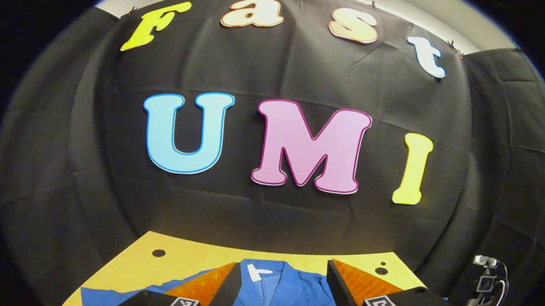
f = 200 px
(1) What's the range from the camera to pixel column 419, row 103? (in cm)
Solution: That's 53.7 cm.
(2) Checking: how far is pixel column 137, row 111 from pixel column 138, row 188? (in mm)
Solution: That's roughly 358 mm.
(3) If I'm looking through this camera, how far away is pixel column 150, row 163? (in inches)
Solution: Somewhere near 24.9 in.
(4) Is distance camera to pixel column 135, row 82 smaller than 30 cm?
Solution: no
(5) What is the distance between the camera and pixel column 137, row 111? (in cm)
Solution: Maybe 61.8 cm.
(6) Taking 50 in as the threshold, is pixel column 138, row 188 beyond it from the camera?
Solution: no
